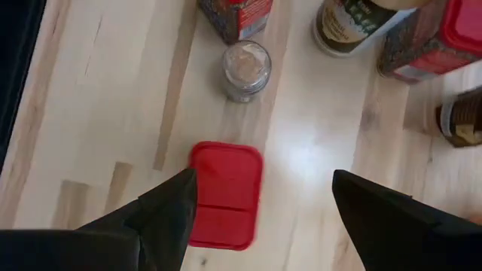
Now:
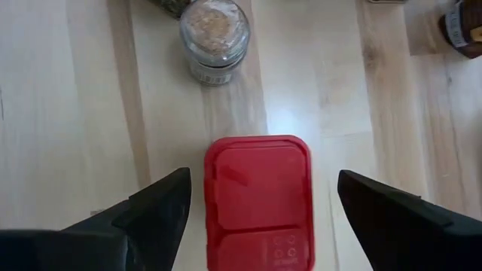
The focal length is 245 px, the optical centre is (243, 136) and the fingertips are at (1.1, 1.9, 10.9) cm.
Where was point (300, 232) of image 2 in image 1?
[248, 215]
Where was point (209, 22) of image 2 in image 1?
[243, 60]
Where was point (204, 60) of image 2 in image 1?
[231, 83]
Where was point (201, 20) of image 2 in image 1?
[238, 57]
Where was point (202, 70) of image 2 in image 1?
[229, 89]
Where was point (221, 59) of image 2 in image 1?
[242, 87]
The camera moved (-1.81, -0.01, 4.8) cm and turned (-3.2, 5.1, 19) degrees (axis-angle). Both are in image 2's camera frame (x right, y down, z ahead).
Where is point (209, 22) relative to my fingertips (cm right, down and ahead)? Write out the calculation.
Match in image 1: (243, 60)
Lens distortion: small
Corrected for the turn = (243, 60) rotated by (3.2, -5.1, -19) degrees = (194, 52)
Parallax in y = 52 - 22 = 30 px
Pixels from centre = 52 - 136 = -84 px
Depth = (focal length * move down - pixels from centre * move ahead) / parallax = (245 * (-0.01) - (-84) * 4.8) / 30 = (-2.45 - (-403.2)) / 30 = 400.75 / 30 = 13.4 cm
Right of the camera = (x - centre x) * depth / focal length = (209 - 243) * 13.4 / 245 = -1.9 cm
Down from the camera = (y - centre y) * depth / focal length = (22 - 136) * 13.4 / 245 = -6.2 cm
From the fingertips = (right, down, depth) - fingertips = (-1.9, -6.2, 13.4) - (1.1, 1.9, 10.9) = (-3.0, -8.1, 2.5) cm
Between the fingers? no
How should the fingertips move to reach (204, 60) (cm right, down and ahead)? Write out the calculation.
Match in image 1: (231, 83)
Lens distortion: small
Corrected for the turn = (231, 83) rotated by (3.2, -5.1, -19) degrees = (190, 79)
Parallax in y = 79 - 60 = 19 px
Pixels from centre = 79 - 136 = -57 px
Depth = (focal length * move down - pixels from centre * move ahead) / parallax = (245 * (-0.01) - (-57) * 4.8) / 19 = (-2.45 - (-273.6)) / 19 = 271.15 / 19 = 14.3 cm
Right of the camera = (x - centre x) * depth / focal length = (204 - 243) * 14.3 / 245 = -2.3 cm
Down from the camera = (y - centre y) * depth / focal length = (60 - 136) * 14.3 / 245 = -4.4 cm
From the fingertips = (right, down, depth) - fingertips = (-2.3, -4.4, 14.3) - (1.1, 1.9, 10.9) = (-3.4, -6.3, 3.4) cm
Between the fingers? no
